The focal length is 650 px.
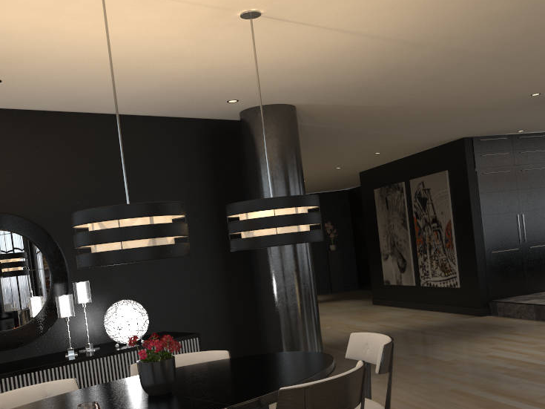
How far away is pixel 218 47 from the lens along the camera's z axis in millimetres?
4372

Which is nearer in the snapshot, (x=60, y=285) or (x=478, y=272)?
(x=60, y=285)

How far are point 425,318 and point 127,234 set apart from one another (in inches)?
325

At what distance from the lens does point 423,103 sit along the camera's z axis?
275 inches

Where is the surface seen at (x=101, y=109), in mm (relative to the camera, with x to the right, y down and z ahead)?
(-1448, -795, 5691)

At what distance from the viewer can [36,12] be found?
3.48m

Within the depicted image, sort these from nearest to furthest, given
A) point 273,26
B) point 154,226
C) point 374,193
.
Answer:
point 154,226 → point 273,26 → point 374,193

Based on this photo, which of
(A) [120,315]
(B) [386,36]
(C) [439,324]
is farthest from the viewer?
(C) [439,324]

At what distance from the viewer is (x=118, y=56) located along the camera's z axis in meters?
4.31

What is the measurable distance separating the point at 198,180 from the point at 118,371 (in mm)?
2121

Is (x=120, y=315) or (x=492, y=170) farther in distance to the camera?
(x=492, y=170)

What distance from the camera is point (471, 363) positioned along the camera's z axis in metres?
6.53

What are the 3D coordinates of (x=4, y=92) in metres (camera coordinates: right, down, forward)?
(-1.93, -0.79, 4.86)

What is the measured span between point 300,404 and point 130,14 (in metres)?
2.24

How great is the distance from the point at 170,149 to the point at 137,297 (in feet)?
4.64

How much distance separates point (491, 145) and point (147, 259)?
8.22 m

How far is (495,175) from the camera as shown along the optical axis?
10047 mm

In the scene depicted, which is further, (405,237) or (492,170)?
(405,237)

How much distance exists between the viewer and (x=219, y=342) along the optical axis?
6276 mm

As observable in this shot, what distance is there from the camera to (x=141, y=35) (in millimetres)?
3982

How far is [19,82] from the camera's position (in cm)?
465

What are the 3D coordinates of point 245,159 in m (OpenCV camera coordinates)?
(-0.25, -0.43, 6.37)

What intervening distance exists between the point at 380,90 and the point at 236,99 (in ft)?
4.41
